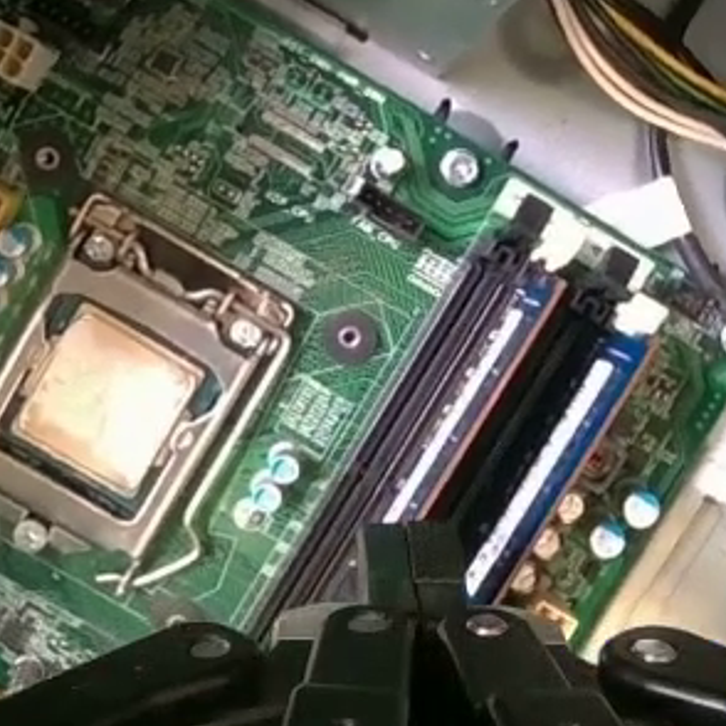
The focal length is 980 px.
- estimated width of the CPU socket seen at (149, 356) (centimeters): 5.0
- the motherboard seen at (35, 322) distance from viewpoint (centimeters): 20.6
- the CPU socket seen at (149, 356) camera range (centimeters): 20.7
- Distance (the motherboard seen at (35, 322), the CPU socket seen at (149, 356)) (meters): 0.025
